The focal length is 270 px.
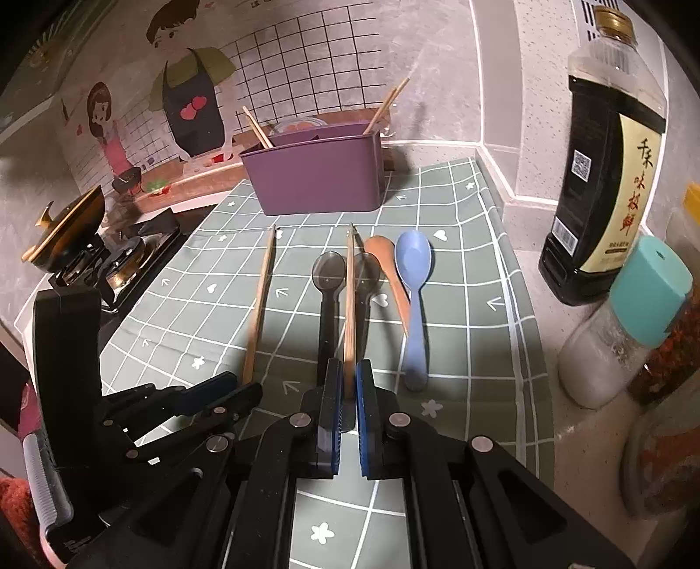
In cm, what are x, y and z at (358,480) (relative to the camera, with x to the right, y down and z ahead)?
(0.6, 11.0, 13.4)

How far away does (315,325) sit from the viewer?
8.79 inches

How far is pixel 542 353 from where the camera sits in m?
0.15

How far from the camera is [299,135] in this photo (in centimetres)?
34.3

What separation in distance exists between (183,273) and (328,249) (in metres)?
0.21

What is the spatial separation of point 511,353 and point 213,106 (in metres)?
0.61

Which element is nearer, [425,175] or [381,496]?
[381,496]

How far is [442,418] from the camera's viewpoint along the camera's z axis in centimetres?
15.1

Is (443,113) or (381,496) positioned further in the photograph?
(443,113)

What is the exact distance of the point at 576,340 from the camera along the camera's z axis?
0.446 feet

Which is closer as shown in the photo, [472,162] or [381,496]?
[381,496]

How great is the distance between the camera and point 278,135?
1.151 ft

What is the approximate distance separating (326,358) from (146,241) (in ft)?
1.55

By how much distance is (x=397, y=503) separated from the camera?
12.0 cm

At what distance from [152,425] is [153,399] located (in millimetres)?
17

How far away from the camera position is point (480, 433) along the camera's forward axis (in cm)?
13.6

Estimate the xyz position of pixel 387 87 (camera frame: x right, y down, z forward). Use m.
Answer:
(0.059, -0.324, 0.320)

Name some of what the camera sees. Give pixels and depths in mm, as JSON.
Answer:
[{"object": "purple holder", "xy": [320, 175], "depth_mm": 314}]
